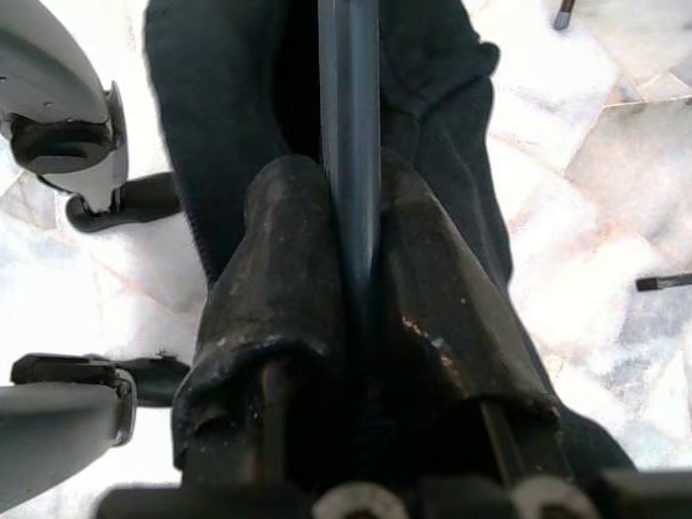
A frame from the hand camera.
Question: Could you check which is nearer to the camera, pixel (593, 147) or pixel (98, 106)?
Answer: pixel (98, 106)

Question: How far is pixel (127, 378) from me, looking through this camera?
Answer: 46.1 centimetres

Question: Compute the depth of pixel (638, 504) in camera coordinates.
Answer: 5.6 centimetres

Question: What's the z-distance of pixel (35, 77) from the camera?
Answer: 31.5 centimetres

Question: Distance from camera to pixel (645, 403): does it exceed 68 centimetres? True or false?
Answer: true

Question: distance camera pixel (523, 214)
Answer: 87.5 centimetres

